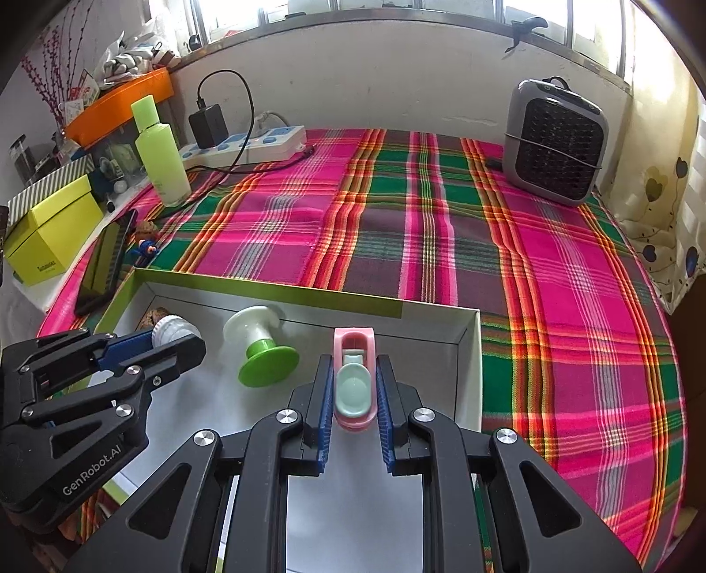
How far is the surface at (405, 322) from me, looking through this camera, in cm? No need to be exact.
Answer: It's 14 cm away.
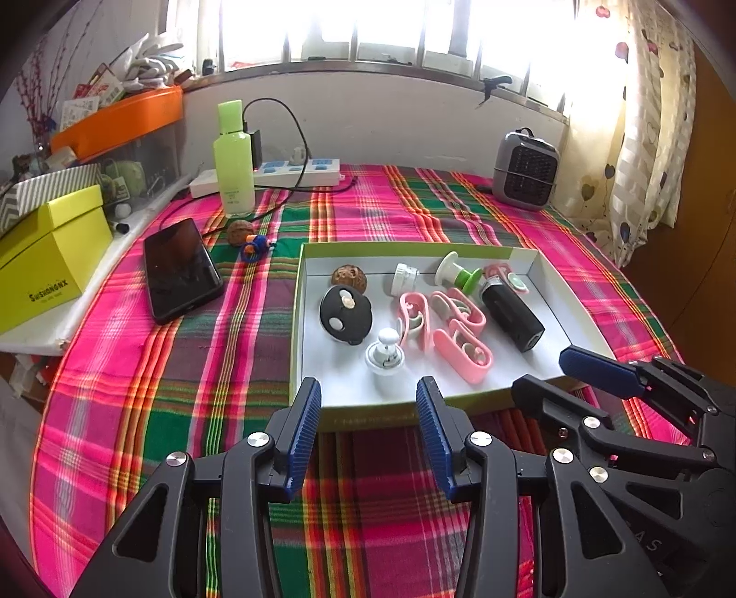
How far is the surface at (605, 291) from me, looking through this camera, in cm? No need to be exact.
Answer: It's 29 cm away.
